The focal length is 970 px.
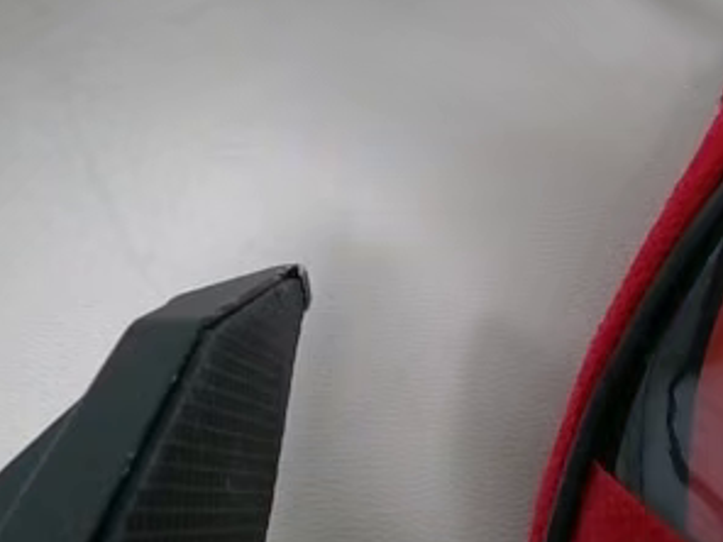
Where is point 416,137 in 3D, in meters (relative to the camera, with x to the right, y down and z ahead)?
(0.007, -0.017, 0.125)

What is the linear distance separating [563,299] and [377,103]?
0.036m

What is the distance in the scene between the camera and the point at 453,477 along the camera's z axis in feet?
0.354

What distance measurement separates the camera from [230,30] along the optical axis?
5.38 inches

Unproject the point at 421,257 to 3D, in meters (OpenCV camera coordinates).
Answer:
(0.008, -0.002, 0.119)

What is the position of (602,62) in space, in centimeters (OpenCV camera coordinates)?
(3.1, -2.7, 12.2)

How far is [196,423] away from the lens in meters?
0.075

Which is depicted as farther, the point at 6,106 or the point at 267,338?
the point at 6,106

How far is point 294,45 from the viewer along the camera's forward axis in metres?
0.133

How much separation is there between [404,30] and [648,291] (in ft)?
0.183

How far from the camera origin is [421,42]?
0.129 m

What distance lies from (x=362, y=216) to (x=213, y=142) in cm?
2.4

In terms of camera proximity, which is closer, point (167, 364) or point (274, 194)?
point (167, 364)

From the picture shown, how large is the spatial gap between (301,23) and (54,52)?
0.118ft

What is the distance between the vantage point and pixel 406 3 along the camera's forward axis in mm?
130

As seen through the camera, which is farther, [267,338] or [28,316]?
[28,316]

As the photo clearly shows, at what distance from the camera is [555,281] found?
4.51 inches

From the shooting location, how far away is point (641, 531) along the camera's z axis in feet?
0.263

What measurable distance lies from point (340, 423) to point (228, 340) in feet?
0.112

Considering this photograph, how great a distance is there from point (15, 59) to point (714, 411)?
107 millimetres

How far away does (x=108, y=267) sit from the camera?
0.129 m
